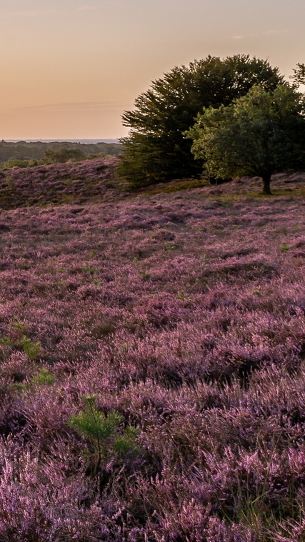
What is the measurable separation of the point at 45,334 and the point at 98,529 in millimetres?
5850

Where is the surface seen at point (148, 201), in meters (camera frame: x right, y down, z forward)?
(-0.32, -5.14, 36.38)

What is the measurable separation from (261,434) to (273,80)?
53.4 metres

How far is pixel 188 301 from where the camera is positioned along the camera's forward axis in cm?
976

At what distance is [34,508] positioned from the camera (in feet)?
10.3

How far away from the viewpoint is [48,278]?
1369 centimetres

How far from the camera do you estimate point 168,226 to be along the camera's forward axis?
23352 mm

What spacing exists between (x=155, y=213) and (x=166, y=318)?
61.9 ft

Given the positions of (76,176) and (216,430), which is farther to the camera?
(76,176)

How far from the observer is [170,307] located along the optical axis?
946 cm

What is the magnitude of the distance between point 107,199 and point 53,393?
39.6 metres

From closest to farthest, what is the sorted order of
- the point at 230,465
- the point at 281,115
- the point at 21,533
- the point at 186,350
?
the point at 21,533 < the point at 230,465 < the point at 186,350 < the point at 281,115

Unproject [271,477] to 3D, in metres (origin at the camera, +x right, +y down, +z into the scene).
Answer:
(0.76, 1.31, 3.48)

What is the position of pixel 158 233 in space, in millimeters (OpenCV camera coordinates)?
(219, -1564, 20271)

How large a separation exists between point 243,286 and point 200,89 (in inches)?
1701

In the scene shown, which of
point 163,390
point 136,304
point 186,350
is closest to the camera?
point 163,390

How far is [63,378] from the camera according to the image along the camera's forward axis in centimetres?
641

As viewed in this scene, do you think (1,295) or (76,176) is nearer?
(1,295)

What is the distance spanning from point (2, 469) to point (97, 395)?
143 centimetres

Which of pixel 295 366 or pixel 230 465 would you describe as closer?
pixel 230 465

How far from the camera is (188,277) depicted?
40.0ft

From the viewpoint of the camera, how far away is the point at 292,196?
32960mm

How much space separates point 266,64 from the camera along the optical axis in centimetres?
5226
